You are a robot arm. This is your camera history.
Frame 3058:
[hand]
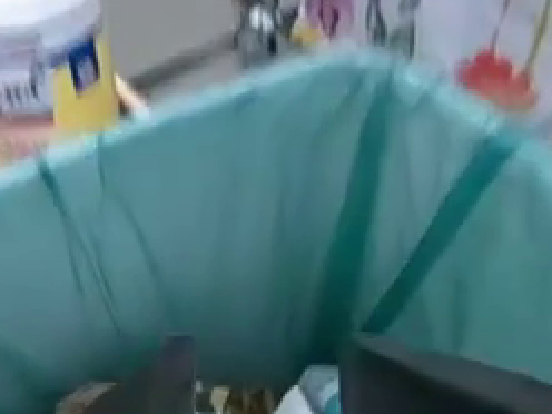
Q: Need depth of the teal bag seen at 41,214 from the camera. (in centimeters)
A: 22.7 cm
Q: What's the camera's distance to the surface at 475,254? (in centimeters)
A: 26.6 cm
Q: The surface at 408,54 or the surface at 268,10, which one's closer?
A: the surface at 408,54
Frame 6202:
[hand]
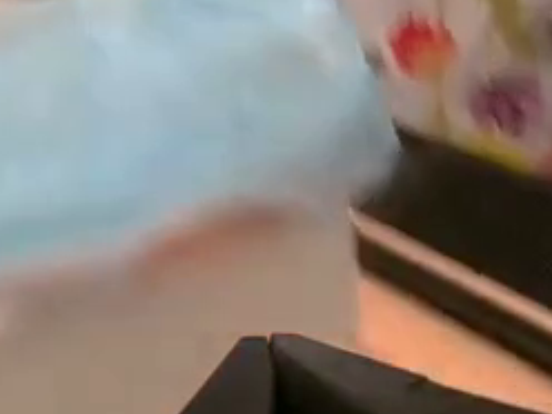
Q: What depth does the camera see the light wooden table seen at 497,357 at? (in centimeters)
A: 49.0 cm
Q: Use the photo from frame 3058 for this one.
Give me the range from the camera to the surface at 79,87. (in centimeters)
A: 48.9 cm
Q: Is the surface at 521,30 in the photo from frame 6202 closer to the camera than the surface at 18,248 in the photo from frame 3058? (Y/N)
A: N
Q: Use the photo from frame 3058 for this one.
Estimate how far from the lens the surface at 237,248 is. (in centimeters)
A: 29.1 cm
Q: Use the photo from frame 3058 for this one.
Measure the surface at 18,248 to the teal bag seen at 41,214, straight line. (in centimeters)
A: 1.5 cm
